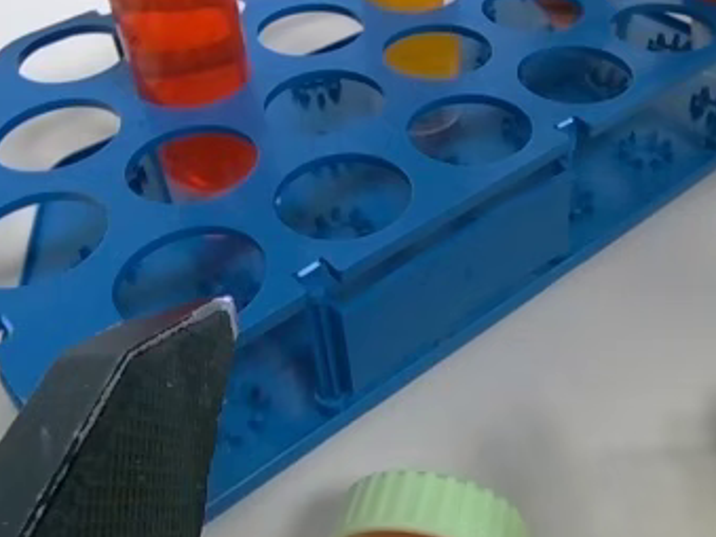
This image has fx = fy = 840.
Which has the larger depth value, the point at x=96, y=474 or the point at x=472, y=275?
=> The point at x=472, y=275.
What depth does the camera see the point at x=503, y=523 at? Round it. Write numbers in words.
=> Fourteen centimetres.
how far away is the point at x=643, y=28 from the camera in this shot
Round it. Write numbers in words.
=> Twenty-three centimetres.
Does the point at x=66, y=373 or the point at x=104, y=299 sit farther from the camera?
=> The point at x=104, y=299.
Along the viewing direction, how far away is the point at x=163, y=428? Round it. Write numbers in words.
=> Eight centimetres.
